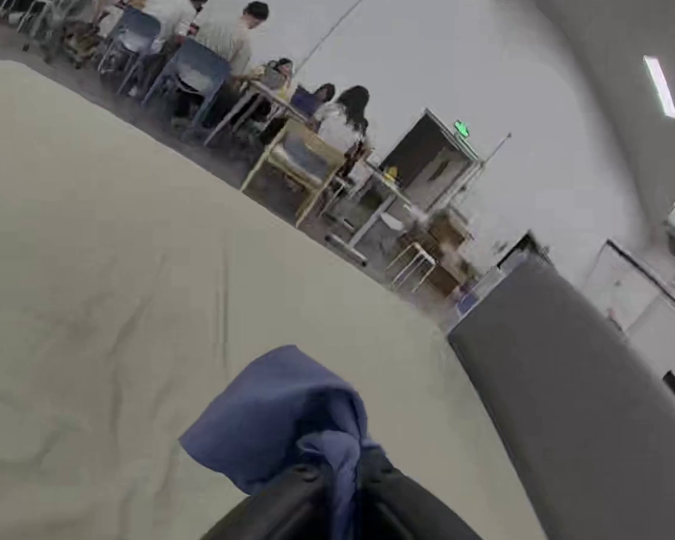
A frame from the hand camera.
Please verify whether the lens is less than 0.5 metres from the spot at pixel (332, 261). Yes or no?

No

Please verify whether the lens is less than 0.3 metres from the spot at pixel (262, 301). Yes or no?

No

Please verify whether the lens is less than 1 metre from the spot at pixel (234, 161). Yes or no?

No

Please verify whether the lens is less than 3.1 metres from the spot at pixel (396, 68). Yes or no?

No

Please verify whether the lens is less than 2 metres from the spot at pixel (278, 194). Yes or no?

No

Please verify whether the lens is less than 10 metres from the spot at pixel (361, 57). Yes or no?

Yes

